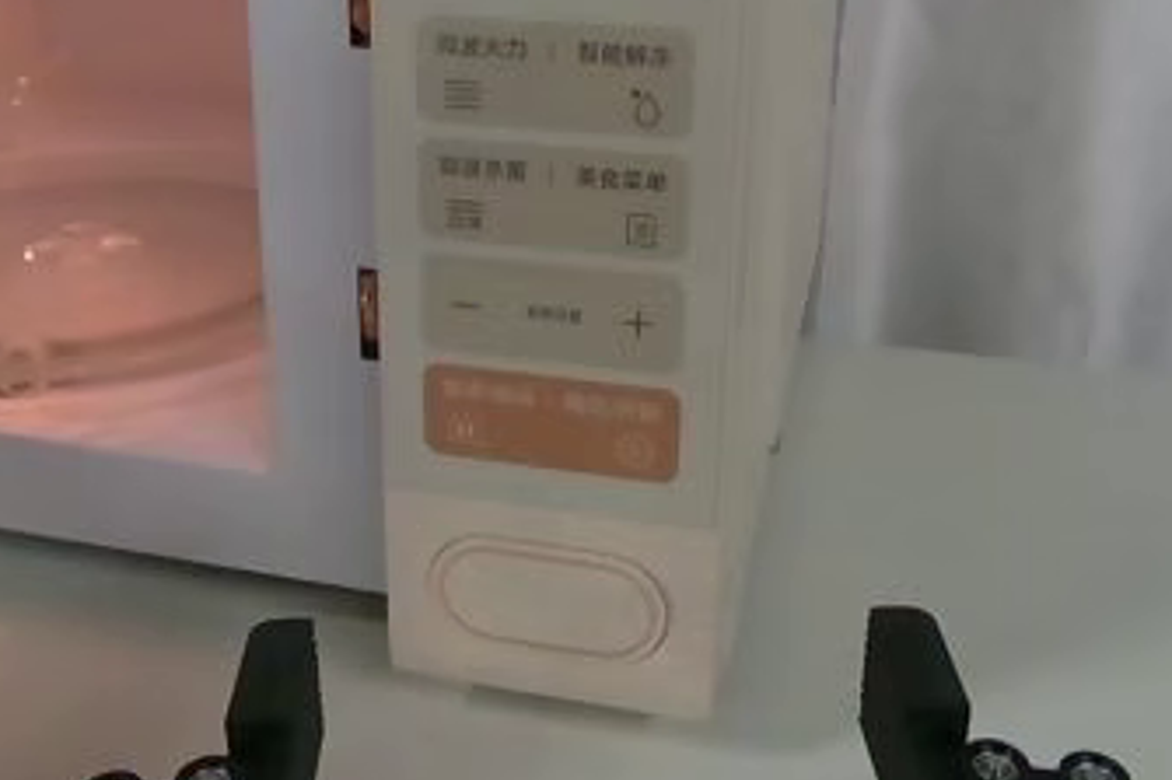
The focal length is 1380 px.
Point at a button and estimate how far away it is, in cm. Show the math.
Location: (547, 596)
Endpoints: (436, 583), (665, 613)
Size in the image = √((665 − 436)² + (613 − 583)²) = 231 px
Real size ≈ 5.6 cm
Depth = focal length × real size ÷ size in the image = 1380 × 5.6 ÷ 231 = 33.5 cm
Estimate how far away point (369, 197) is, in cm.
31.0
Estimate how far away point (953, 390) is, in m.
0.529
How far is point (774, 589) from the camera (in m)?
0.405
